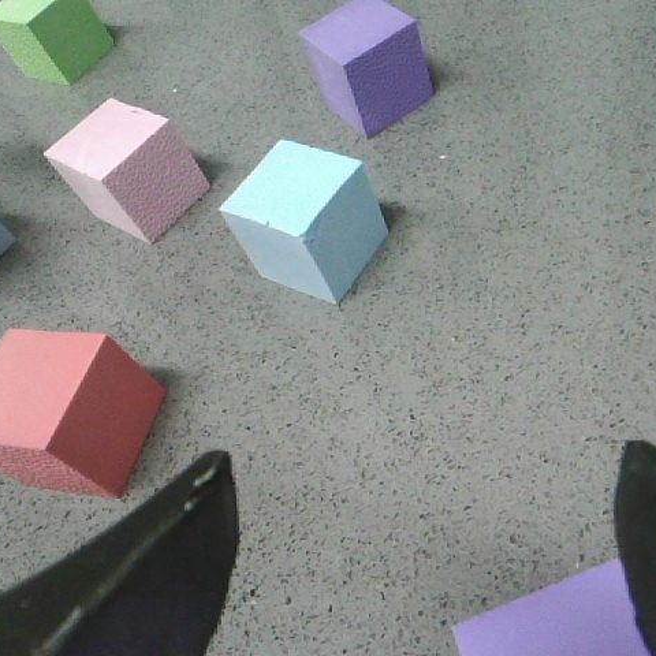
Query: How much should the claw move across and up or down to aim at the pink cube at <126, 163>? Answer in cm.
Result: 18.7 centimetres left and 1.1 centimetres up.
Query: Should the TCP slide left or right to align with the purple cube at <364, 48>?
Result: Left.
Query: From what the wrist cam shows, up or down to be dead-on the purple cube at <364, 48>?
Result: Up.
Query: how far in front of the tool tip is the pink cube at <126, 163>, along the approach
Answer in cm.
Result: 31.9 centimetres.
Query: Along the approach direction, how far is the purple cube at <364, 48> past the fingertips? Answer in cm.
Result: 36.4 centimetres.
